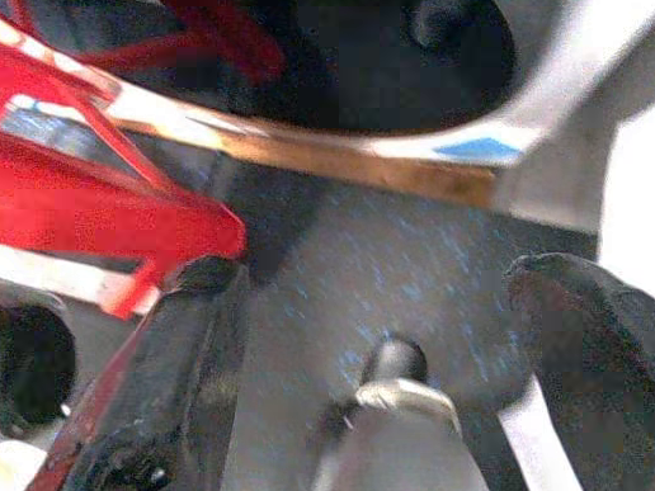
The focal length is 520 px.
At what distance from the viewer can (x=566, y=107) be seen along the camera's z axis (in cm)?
43.8

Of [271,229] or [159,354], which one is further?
[271,229]

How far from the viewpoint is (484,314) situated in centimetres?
59.0

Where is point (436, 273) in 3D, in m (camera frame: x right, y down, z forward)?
(0.125, 0.032, 0.603)

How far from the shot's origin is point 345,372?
0.621m

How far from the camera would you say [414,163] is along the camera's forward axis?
665 millimetres

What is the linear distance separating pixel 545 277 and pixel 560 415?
23 mm

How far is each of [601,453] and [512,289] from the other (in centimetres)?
3.5

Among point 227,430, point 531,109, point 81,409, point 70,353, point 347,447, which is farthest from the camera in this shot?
point 531,109

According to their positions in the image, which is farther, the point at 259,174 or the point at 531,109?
the point at 259,174

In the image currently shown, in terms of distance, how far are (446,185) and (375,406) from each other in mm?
443

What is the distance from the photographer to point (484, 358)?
0.587 m

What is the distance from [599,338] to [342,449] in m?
0.177

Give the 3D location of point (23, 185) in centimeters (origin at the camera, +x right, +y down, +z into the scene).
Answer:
(-24.1, -4.7, 38.7)

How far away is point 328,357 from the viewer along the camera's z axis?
62.5 cm

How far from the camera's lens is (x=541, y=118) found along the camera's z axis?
1.565 ft

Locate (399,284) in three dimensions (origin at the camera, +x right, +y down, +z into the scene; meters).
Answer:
(0.084, 0.046, 0.615)

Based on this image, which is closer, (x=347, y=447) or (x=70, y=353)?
(x=347, y=447)

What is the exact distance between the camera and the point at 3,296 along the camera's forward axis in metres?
0.305

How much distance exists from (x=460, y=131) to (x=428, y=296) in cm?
19.3

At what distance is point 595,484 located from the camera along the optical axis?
77 millimetres

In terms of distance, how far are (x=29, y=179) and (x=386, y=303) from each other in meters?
0.401

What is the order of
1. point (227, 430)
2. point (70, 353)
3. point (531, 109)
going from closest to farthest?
1. point (227, 430)
2. point (70, 353)
3. point (531, 109)
